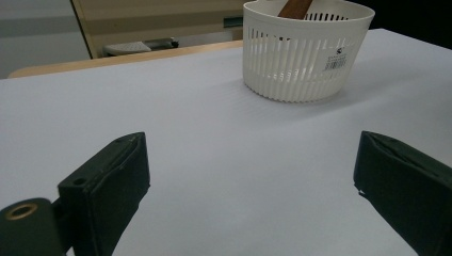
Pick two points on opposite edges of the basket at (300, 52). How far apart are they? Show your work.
Actual size ≈ 13.6 cm
Edges: (243, 51), (357, 51)
Size in the image = 357 - 243 = 114 px
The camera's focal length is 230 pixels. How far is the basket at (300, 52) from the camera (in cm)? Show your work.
Depth = focal length * actual size / size in the image = 230 * 13.6 / 114 = 27.4 cm
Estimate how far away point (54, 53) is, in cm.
115.7
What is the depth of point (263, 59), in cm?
27.4
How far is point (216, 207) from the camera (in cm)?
17.8
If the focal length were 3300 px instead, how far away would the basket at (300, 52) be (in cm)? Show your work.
Depth = focal length * actual size / size in the image = 3300 * 13.6 / 114 = 393.7 cm
